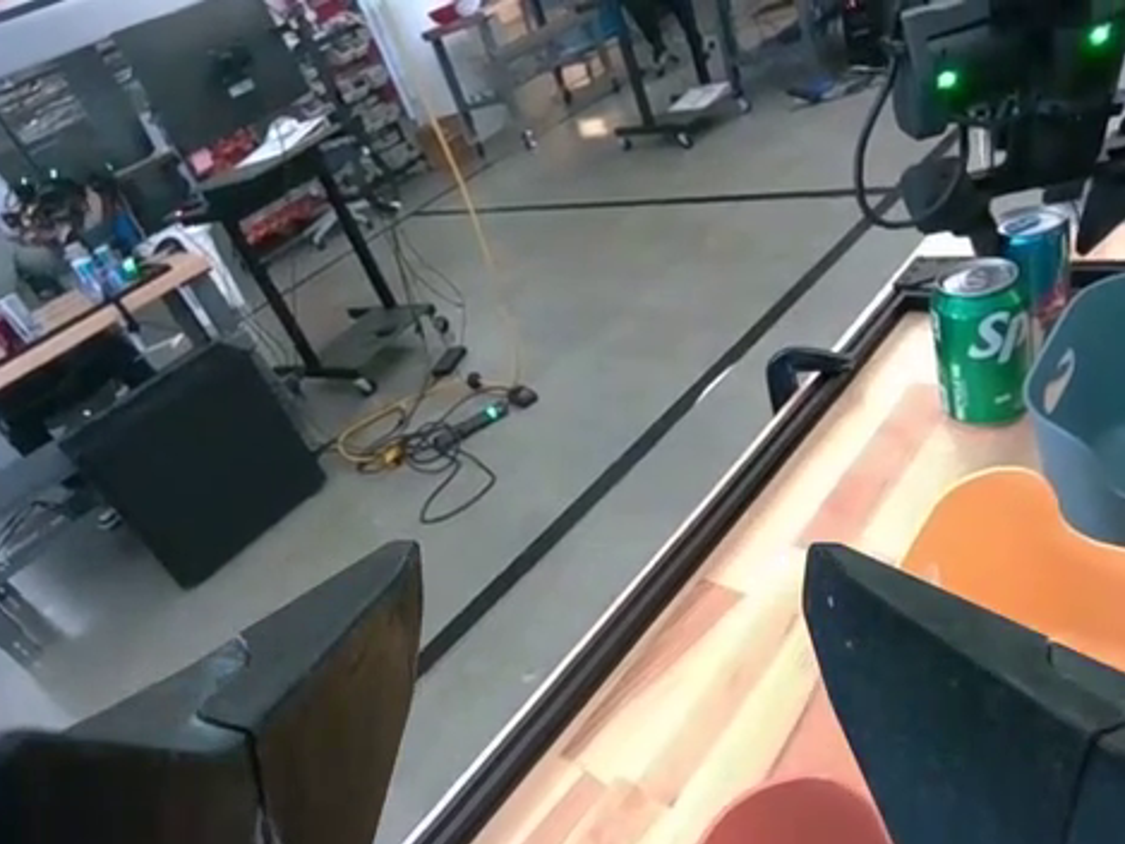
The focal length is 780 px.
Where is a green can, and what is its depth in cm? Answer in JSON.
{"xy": [979, 310], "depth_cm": 55.4}
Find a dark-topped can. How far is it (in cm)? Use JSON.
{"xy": [1032, 228], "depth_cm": 57.3}
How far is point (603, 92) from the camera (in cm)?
550.4
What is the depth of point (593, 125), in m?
5.268
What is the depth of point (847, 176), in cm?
326.3
